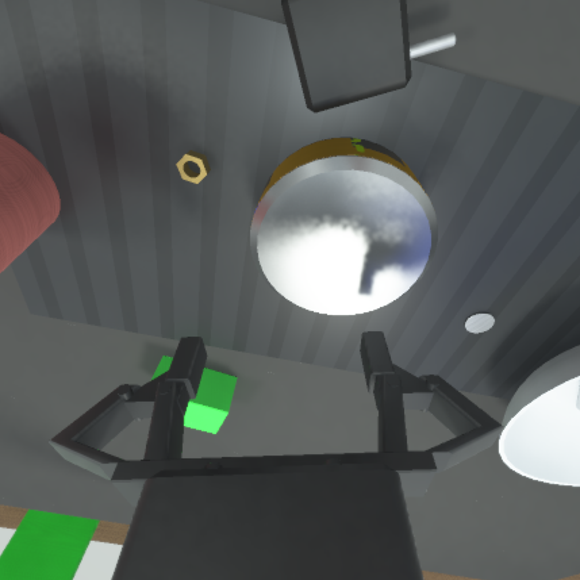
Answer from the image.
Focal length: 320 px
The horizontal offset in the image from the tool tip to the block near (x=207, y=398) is 0.062 m to the left.
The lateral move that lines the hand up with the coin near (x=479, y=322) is 0.125 m to the right.
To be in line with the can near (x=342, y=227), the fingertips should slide 0.027 m to the right.
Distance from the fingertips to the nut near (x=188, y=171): 0.096 m.
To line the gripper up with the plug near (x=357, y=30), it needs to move 0.029 m to the right.
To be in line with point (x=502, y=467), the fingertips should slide 0.216 m to the right.
